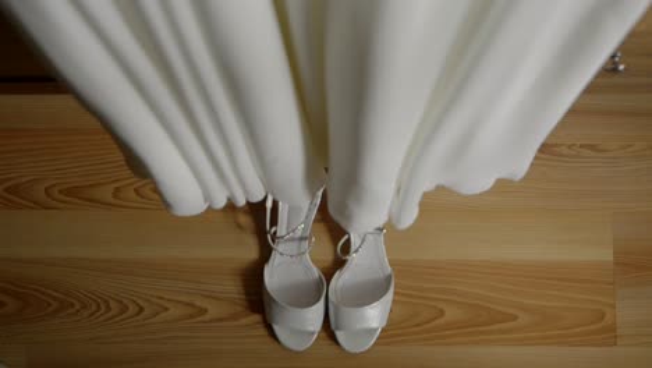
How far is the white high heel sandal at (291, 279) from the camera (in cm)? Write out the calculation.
Opposite edges: (295, 207), (295, 351)
Actual size ~ 19.6 cm
Size in pixels = 351 - 207 = 144 px
Focal length ~ 690 px
Depth = focal length * actual size / size in pixels = 690 * 19.6 / 144 = 93.9 cm
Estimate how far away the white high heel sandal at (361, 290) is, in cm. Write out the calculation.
Opposite edges: (361, 233), (360, 352)
Actual size ~ 16.3 cm
Size in pixels = sqrt((361 - 360)**2 + (352 - 233)**2) = 119 px
Depth = focal length * actual size / size in pixels = 690 * 16.3 / 119 = 94.5 cm
